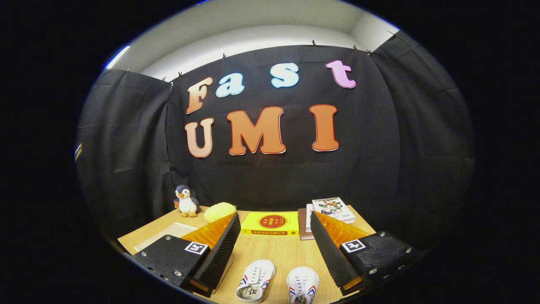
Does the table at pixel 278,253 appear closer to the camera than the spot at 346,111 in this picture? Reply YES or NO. YES.
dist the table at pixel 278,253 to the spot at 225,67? They're about 1.321 m apart.
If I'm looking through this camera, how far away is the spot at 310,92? It's about 0.733 m away.
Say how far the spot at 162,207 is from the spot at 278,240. Best guess: 1.012 m.
